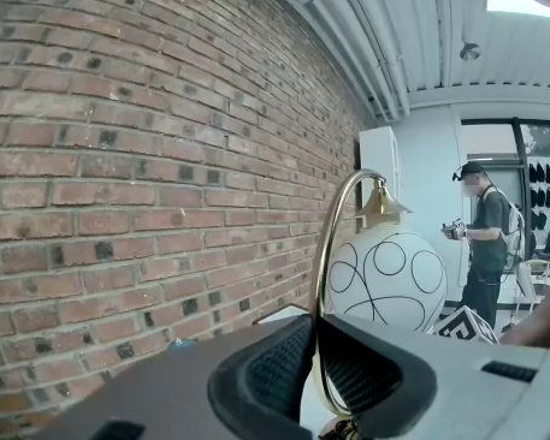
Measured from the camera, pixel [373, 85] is 139.5cm away.
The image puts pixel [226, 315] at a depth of 52.7cm.
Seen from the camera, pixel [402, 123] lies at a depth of 186.6cm.
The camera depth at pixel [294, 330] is 8.3cm.
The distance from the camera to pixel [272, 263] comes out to 68.0cm.
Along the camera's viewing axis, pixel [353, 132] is 132.9cm out.
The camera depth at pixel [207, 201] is 50.3cm.
